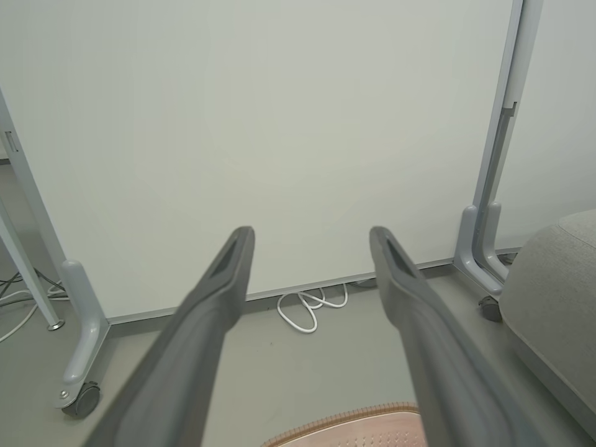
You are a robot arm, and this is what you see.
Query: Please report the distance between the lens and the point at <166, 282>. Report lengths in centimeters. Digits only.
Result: 72.6
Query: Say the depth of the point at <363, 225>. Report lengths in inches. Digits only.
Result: 29.4
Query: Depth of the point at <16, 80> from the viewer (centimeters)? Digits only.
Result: 50.4
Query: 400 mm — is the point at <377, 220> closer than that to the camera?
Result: No
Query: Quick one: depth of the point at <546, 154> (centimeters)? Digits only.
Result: 74.7
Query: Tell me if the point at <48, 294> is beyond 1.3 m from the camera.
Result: No
